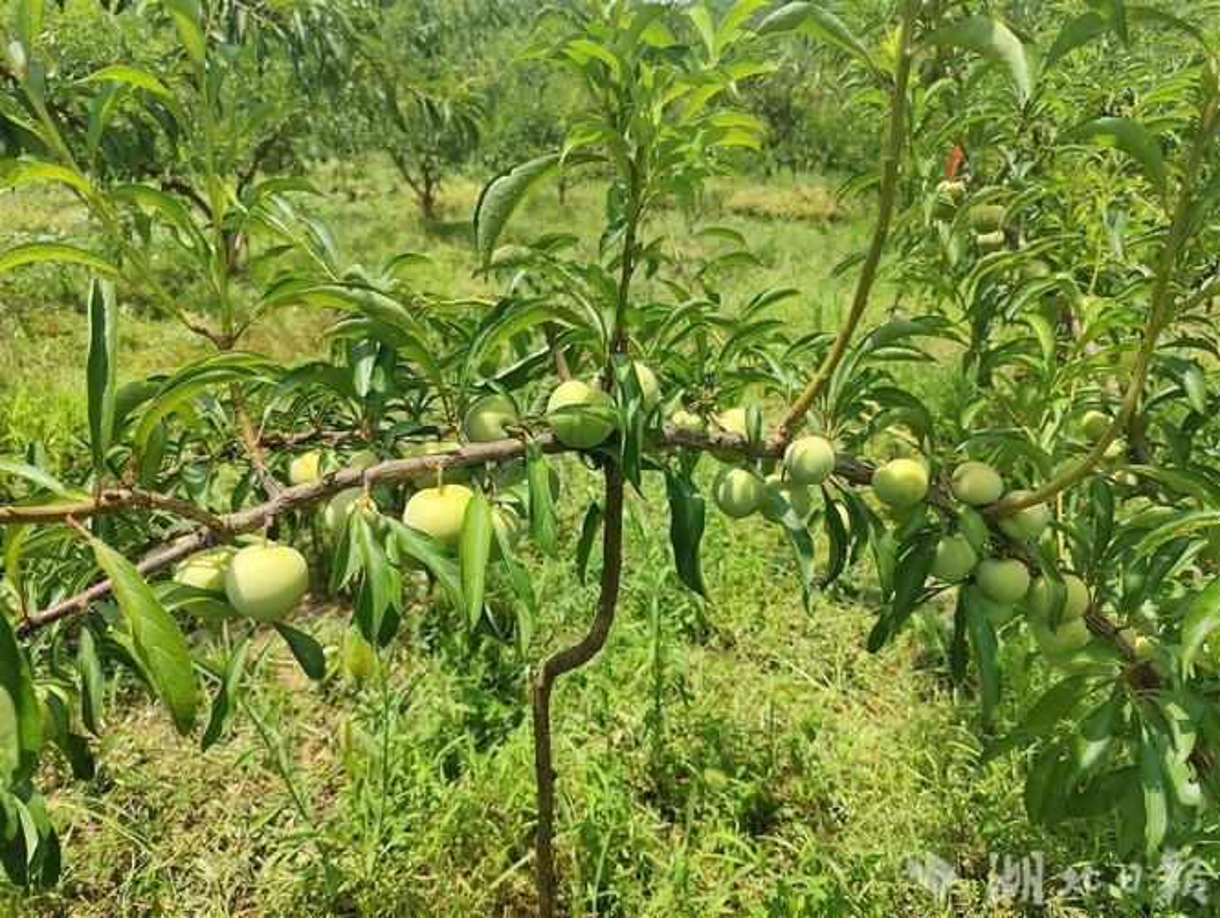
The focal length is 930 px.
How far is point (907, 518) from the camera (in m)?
0.674
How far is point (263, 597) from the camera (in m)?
0.535
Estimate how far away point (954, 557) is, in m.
0.663
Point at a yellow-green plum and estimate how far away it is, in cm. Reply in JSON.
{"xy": [266, 581], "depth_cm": 53.5}
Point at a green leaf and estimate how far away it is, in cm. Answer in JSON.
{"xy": [101, 369], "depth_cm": 48.8}
